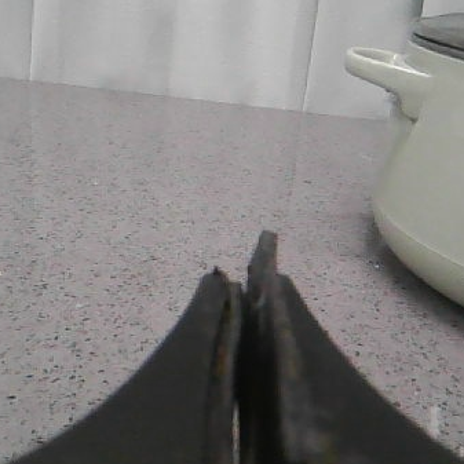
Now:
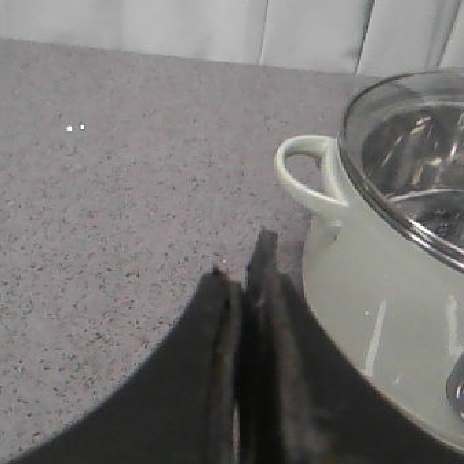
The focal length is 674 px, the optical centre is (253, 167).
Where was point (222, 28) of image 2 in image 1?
[266, 73]
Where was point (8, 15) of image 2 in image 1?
[61, 60]
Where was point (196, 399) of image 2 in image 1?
on the gripper
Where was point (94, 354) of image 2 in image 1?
[148, 268]
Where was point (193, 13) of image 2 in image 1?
[238, 58]
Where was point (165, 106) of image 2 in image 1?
[212, 127]
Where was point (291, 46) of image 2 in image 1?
[334, 91]
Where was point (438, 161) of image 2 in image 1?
out of view
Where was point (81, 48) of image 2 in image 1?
[128, 92]
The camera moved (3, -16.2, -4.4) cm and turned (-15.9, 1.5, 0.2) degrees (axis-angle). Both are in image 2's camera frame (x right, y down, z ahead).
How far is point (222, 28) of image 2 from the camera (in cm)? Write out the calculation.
Same point in image 1: (266, 73)
Lens distortion: small
Corrected for the turn = (266, 73) rotated by (15.9, -1.5, -0.2) degrees = (248, -131)
Disparity in y = -131 - 28 = -159 px
Pixels from centre = -131 - 167 = -298 px
Depth = (focal length * move down - pixels from centre * move ahead) / disparity = (674 * (-16.2) - (-298) * (-4.4)) / (-159) = (-10918.8 - 1311.2) / (-159) = -12230 / (-159) = 76.9 cm
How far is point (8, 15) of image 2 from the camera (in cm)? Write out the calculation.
Same point in image 1: (61, 60)
Lens distortion: small
Corrected for the turn = (61, 60) rotated by (15.9, -1.5, -0.2) degrees = (23, -147)
Disparity in y = -147 - 15 = -162 px
Pixels from centre = -147 - 167 = -314 px
Depth = (focal length * move down - pixels from centre * move ahead) / disparity = (674 * (-16.2) - (-314) * (-4.4)) / (-162) = (-10918.8 - 1381.6) / (-162) = -12300.4 / (-162) = 75.9 cm
